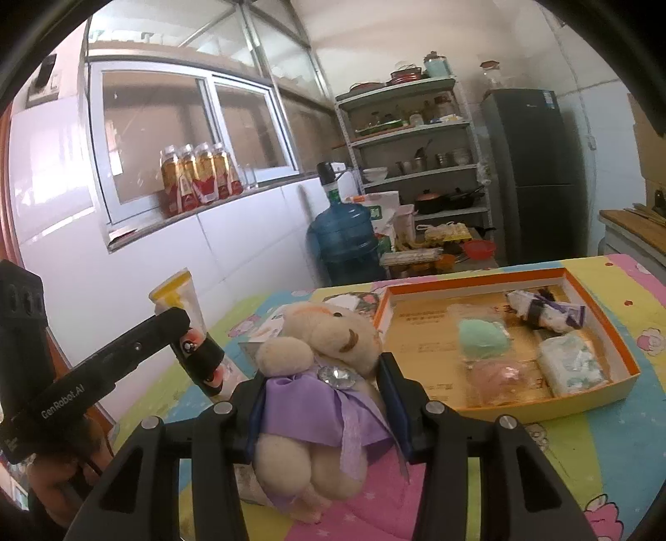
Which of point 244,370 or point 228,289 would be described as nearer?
point 244,370

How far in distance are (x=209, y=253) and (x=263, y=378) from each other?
1.970 ft

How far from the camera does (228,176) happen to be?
2.215 ft

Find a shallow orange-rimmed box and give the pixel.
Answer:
(590, 310)

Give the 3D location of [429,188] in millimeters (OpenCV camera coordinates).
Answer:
(865, -886, 1967)

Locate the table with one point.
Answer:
(603, 436)

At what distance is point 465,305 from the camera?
33.0cm

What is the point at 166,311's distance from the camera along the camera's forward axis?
13.5 centimetres

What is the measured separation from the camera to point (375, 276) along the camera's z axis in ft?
3.723

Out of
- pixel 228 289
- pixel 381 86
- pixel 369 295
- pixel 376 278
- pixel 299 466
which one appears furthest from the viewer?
pixel 381 86

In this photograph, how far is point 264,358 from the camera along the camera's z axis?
98 millimetres

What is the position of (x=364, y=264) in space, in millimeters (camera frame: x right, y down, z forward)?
(152, -116, 1114)

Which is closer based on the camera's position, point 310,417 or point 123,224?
point 310,417

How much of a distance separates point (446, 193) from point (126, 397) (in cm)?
234.5

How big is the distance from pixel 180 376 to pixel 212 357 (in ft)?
1.077

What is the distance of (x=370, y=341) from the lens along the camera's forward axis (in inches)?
4.31

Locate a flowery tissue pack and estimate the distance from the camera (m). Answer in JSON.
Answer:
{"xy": [354, 300], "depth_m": 0.335}

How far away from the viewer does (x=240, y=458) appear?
6.3cm

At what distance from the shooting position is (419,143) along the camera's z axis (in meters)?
1.848

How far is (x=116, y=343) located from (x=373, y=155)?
2.343 metres
